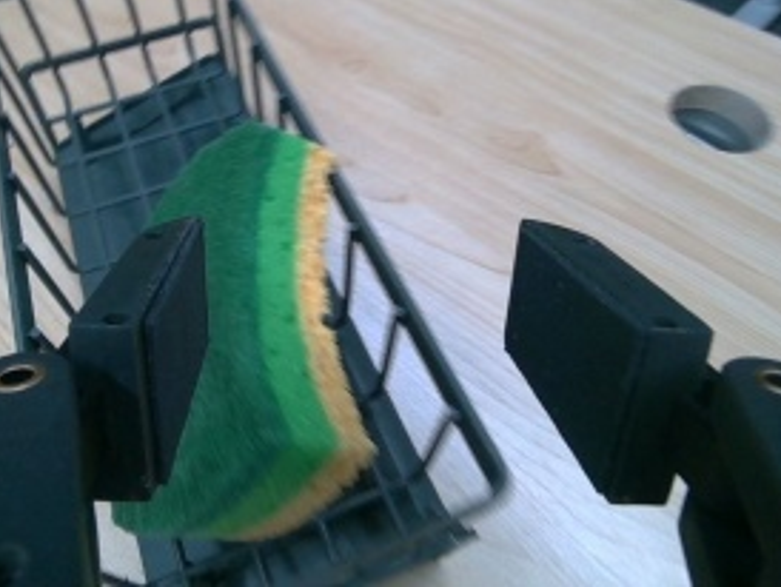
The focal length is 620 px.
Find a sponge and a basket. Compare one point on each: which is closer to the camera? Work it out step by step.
Sponge: at (275, 451), depth: about 11.7 cm
Basket: at (78, 55), depth: about 26.8 cm
Depths: 11.7 < 26.8
Answer: sponge
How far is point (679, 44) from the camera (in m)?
0.353
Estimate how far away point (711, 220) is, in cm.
28.3
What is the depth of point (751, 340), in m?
0.249
